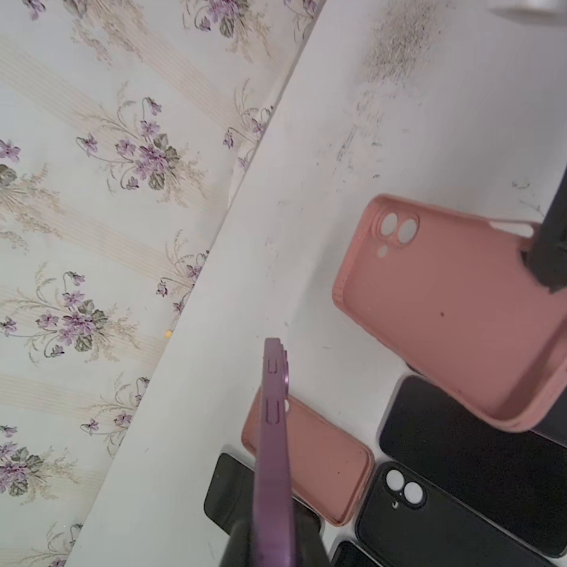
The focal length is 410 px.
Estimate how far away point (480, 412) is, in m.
0.169
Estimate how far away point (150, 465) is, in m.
0.559
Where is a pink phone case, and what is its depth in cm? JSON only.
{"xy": [446, 297], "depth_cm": 20.4}
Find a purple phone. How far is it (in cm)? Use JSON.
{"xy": [274, 528], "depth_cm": 8.1}
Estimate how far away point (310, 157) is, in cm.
52.5
